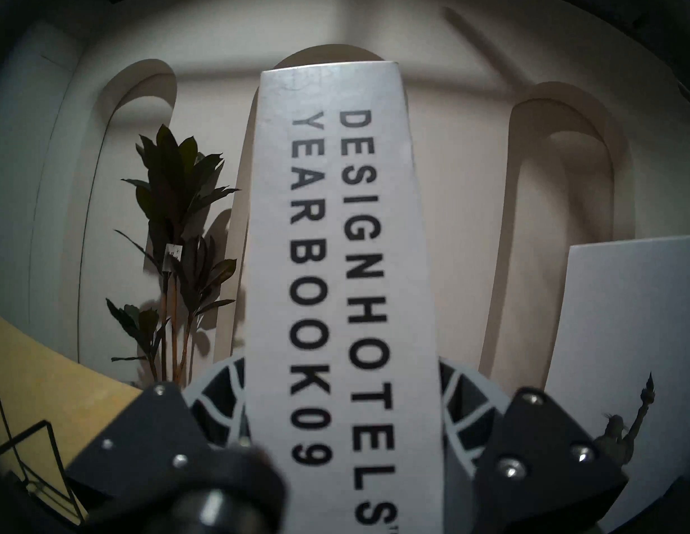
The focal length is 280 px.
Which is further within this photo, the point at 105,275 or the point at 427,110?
the point at 105,275

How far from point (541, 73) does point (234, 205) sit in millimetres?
1761

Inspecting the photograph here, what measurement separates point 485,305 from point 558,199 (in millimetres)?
781

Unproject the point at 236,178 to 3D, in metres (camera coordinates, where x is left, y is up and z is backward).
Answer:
(0.543, 0.445, -1.331)

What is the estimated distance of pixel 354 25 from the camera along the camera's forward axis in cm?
128.8

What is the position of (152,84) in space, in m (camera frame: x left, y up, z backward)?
(1.342, 1.278, -1.606)

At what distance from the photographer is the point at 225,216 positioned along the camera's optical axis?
52.54 inches

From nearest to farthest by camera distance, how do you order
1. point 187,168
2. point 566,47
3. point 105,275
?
point 187,168
point 566,47
point 105,275

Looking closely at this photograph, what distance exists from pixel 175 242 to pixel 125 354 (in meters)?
1.022

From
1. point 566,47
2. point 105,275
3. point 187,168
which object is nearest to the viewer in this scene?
point 187,168

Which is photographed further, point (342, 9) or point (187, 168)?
point (342, 9)

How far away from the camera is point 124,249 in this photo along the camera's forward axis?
160.0cm

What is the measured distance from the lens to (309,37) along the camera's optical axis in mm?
1308

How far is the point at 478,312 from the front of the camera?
3.965 feet

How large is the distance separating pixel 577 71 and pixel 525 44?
338mm

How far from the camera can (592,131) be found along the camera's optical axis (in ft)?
4.376

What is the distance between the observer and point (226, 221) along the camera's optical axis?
1.334 metres

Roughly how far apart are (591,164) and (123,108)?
10.106ft

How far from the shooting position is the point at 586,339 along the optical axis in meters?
0.142

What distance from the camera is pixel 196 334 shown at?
1351 millimetres

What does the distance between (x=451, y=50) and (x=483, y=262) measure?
109.9cm

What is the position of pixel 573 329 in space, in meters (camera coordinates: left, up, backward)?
(-0.147, -0.040, -0.155)
